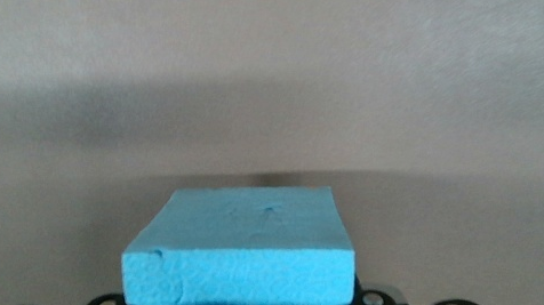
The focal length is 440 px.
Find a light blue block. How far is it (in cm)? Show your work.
Pixel: (250, 247)
Edge pixels: (126, 249), (352, 249)
Span in pixels = 352 - 126 = 226 px
Physical span ≈ 5.7 cm
Depth = focal length · physical span / span in pixels = 440 · 5.7 / 226 = 11.1 cm
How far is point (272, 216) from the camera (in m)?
0.134
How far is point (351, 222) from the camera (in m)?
0.207
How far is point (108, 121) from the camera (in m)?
0.215
